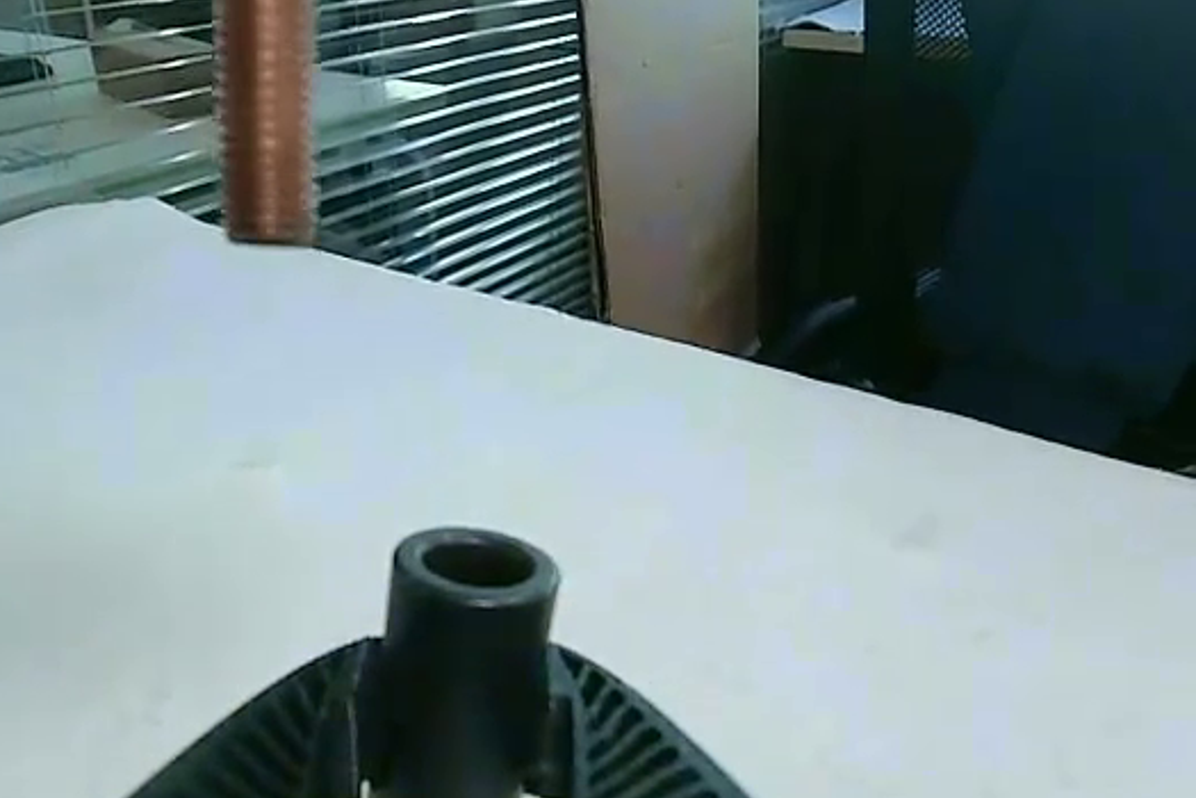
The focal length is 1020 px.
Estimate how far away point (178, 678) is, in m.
0.317
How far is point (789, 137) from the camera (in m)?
1.422
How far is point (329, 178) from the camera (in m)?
0.903
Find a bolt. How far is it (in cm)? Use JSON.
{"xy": [265, 92], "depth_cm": 8.9}
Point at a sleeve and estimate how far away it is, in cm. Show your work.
Pixel: (463, 687)
Edge pixels: (358, 684), (547, 710)
Apparent size = sqrt((547 - 358)^2 + (710 - 684)^2) = 191 px
Real size ≈ 2.3 cm
Distance = focal length * real size / apparent size = 1020 * 2.3 / 191 = 12.3 cm
